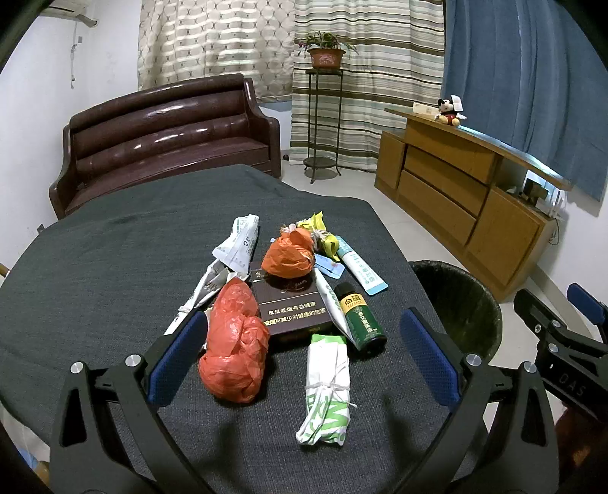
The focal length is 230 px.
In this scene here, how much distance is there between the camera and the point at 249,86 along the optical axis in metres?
1.744

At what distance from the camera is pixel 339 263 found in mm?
251

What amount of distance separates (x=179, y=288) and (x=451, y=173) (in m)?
1.296

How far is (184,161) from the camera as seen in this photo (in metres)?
1.428

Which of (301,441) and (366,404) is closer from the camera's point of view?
(301,441)

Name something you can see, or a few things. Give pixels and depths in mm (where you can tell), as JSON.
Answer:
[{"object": "bench", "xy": [95, 274]}, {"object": "green bottle", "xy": [360, 315], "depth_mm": 177}, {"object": "small orange bag", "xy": [289, 257], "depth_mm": 185}, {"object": "large red bag", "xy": [236, 338], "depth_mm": 134}]

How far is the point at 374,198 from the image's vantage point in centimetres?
168.4

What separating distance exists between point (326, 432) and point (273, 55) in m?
2.459

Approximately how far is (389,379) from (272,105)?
237.4 centimetres

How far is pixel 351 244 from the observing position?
28.1cm

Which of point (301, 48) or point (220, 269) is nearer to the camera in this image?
point (220, 269)

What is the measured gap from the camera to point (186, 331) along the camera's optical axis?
85 mm

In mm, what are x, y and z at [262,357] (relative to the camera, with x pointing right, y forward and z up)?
(-28, 140, -73)

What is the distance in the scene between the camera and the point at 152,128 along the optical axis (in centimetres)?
149.1

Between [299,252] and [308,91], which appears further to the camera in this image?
[308,91]

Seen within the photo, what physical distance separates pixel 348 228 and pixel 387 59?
6.405ft

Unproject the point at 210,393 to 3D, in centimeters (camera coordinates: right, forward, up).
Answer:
(-6.9, 13.5, -10.7)

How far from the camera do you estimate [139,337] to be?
16.2cm
